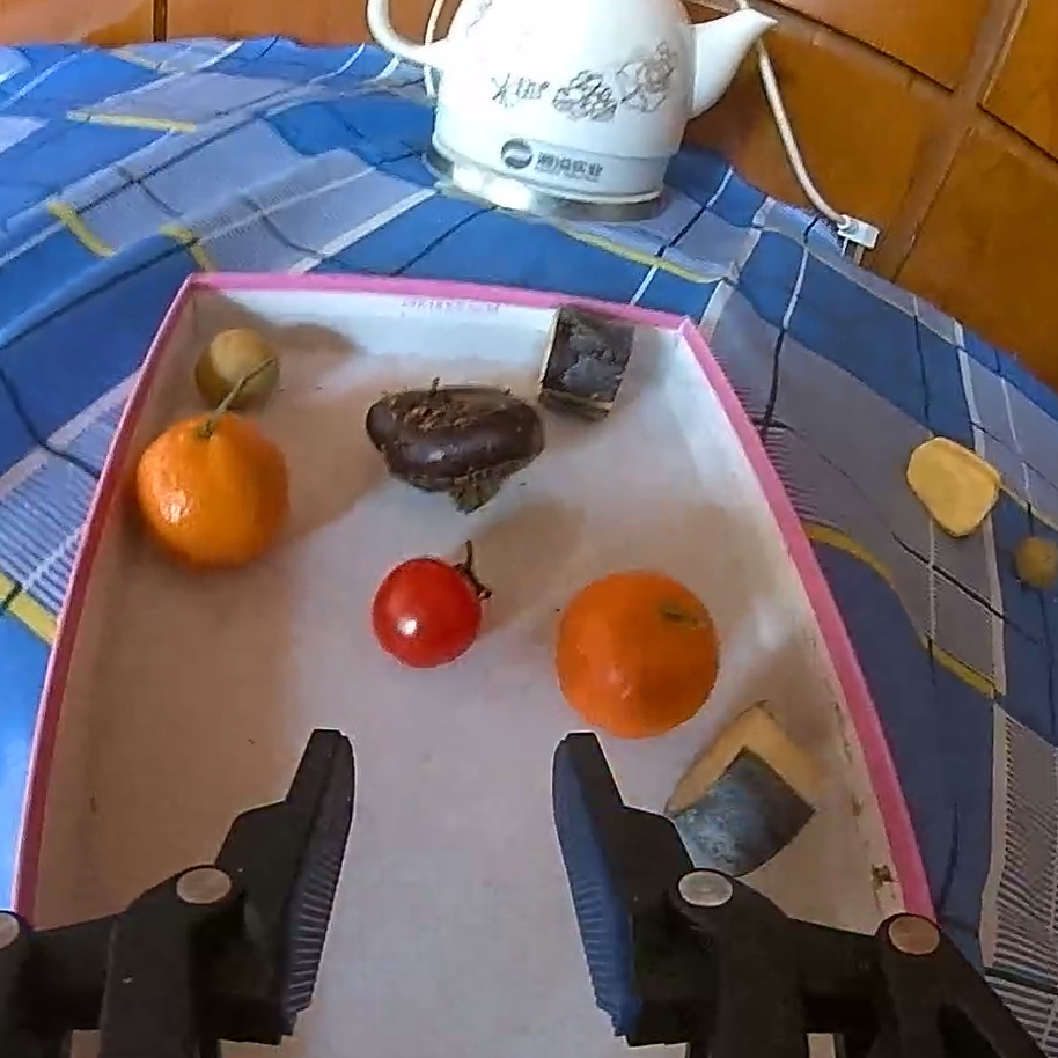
Operator: Checking: how far is the white kettle from my camera right now? Reply in plain English.
Robot: Roughly 29.6 cm from the viewpoint.
Operator: I'd like to know the width of the small red round fruit. Reply in plain English.
Robot: I'd say 2.8 cm.
